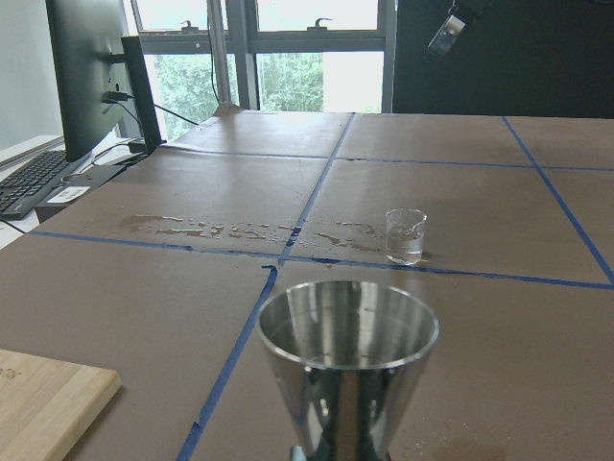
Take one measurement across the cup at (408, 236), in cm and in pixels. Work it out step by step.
True size ≈ 4.5 cm
Edges: (387, 236), (423, 236)
Size in pixels = 423 − 387 = 36 px
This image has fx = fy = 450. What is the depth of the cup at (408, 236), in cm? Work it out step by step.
Depth = focal length × true size / size in pixels = 450 × 4.5 / 36 = 56.2 cm
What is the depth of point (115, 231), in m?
0.668
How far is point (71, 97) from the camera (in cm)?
81.8
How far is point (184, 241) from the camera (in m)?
0.636
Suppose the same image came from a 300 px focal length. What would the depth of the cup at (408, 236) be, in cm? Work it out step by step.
Depth = focal length × true size / size in pixels = 300 × 4.5 / 36 = 37.5 cm
